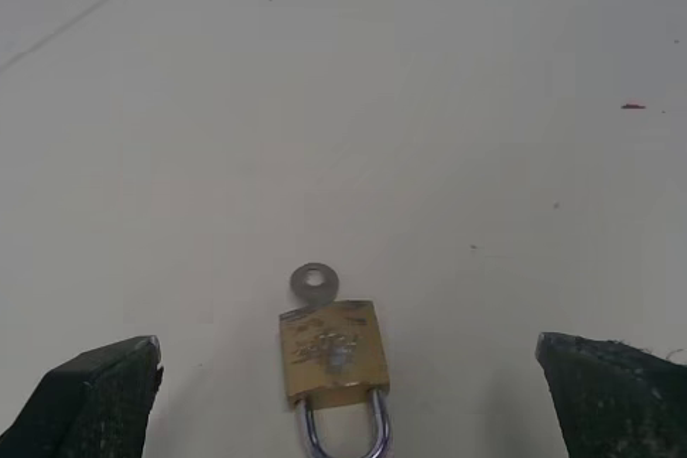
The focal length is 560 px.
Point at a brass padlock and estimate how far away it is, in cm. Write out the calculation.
Location: (334, 356)
Endpoints: (284, 375), (387, 365)
Span in the image = sqrt((387 - 284)^2 + (375 - 365)^2) = 103 px
Physical span ≈ 2.3 cm
Distance = focal length * physical span / span in the image = 560 * 2.3 / 103 = 12.5 cm
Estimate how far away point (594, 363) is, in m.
0.08
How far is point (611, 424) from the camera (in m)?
0.08
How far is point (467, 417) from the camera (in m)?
0.12
